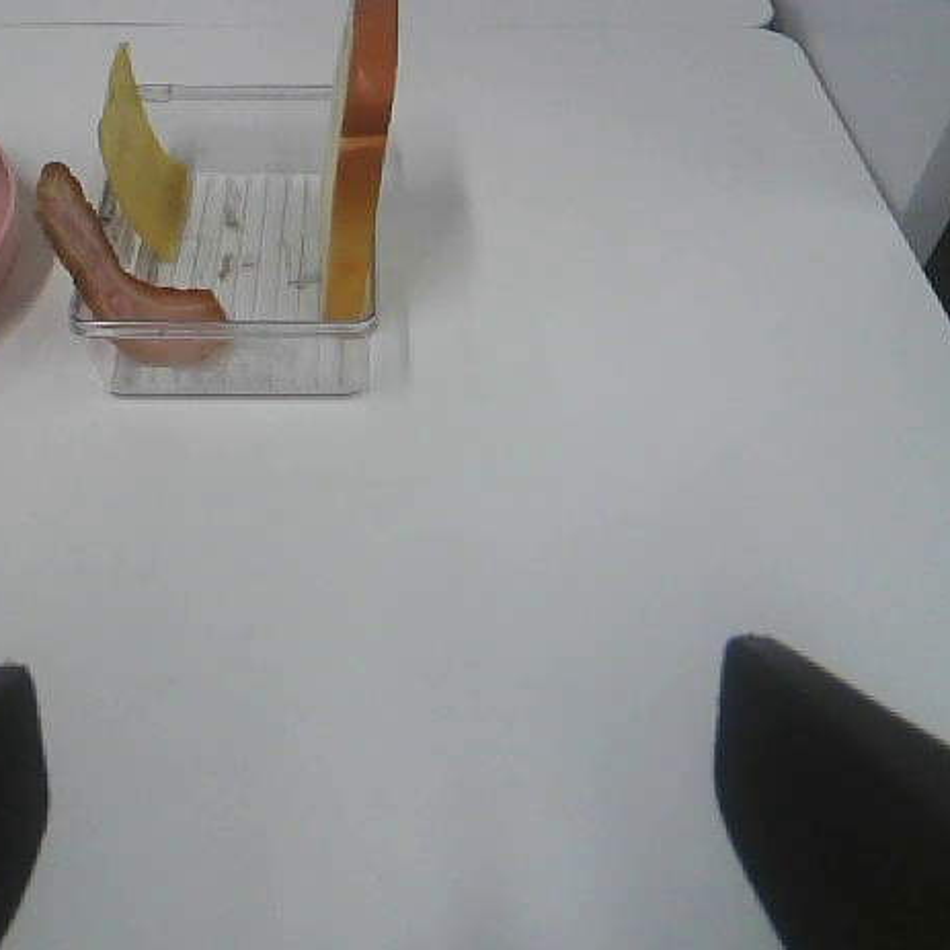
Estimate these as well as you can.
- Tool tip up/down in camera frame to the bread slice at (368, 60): up
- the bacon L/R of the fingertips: left
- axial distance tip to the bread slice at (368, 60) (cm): 33.5
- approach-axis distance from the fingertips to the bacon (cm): 34.8
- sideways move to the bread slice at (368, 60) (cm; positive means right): 0.8
